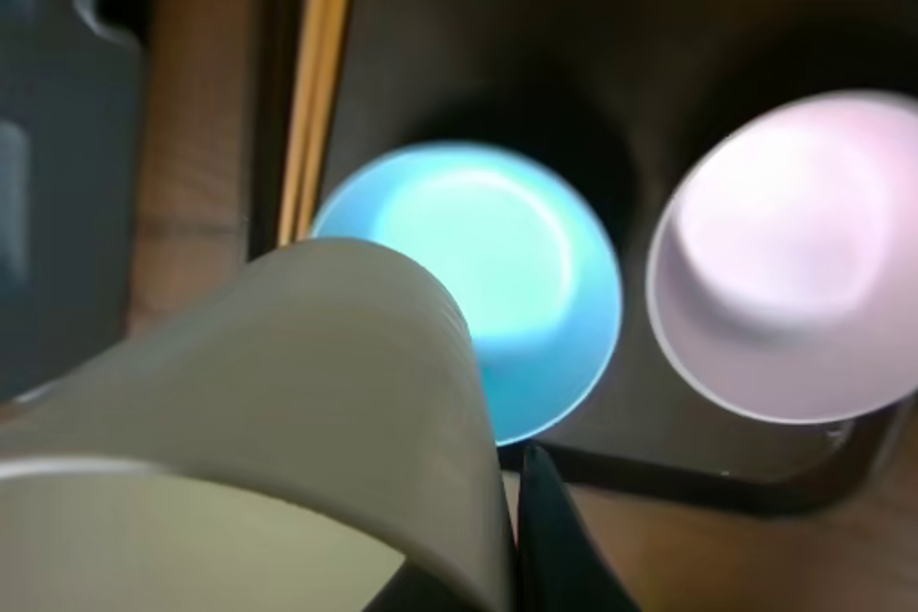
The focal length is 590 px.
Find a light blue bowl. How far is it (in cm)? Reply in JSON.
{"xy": [465, 206], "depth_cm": 25.2}
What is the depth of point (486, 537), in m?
0.07
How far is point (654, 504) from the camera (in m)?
0.30
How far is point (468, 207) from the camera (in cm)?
25.2
